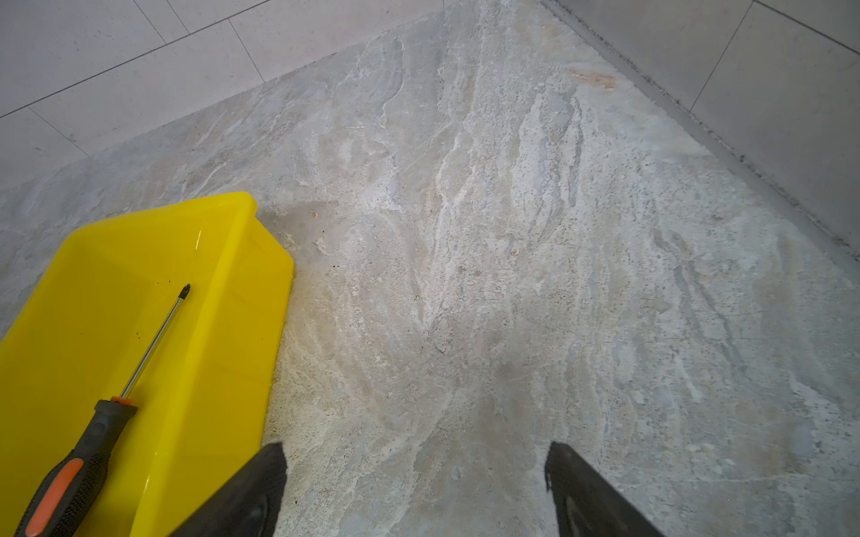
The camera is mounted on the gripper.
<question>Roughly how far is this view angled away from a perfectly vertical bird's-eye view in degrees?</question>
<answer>around 33 degrees</answer>
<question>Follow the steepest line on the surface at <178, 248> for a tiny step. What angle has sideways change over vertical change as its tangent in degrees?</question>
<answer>around 8 degrees</answer>
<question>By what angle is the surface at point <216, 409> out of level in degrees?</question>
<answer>around 89 degrees</answer>
